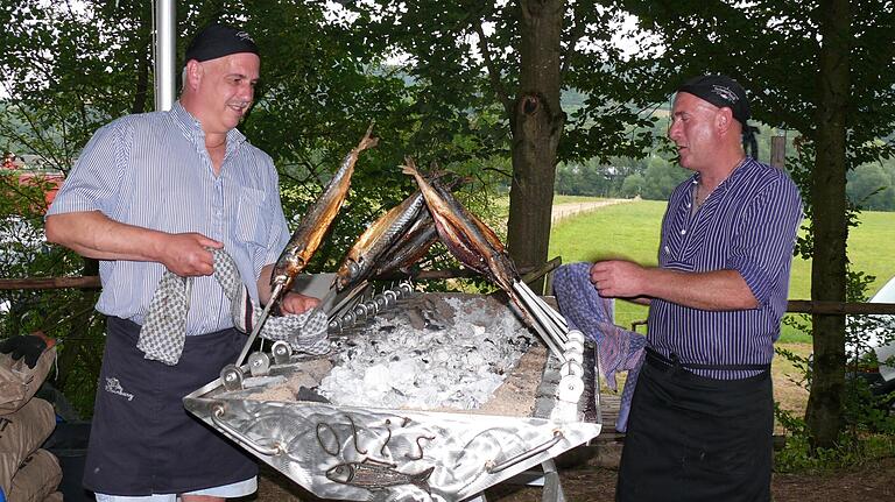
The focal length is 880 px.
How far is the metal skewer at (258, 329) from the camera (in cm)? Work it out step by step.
Opposite edges: (280, 284), (237, 367)
True size ~ 26.9 cm
Size in the image = sqrt((280 - 237)**2 + (367 - 284)**2) = 93 px
Distance = focal length * true size / size in the image = 880 * 26.9 / 93 = 254.5 cm
